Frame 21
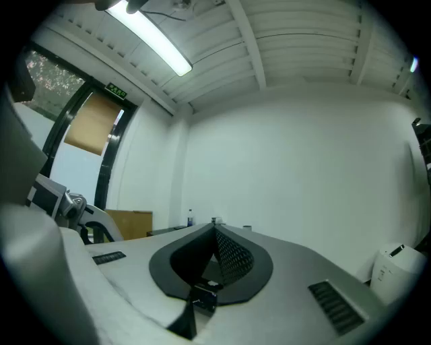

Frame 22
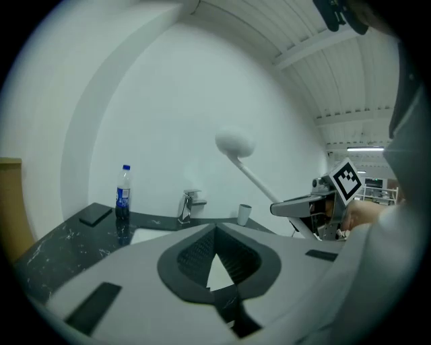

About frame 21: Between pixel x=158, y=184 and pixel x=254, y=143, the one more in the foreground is pixel x=254, y=143.
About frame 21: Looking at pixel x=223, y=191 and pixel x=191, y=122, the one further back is pixel x=191, y=122.
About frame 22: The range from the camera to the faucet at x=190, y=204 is 0.55 m.
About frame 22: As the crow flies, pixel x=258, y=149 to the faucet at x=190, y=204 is 0.72 m.
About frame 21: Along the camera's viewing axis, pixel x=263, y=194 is 1.05 m out.
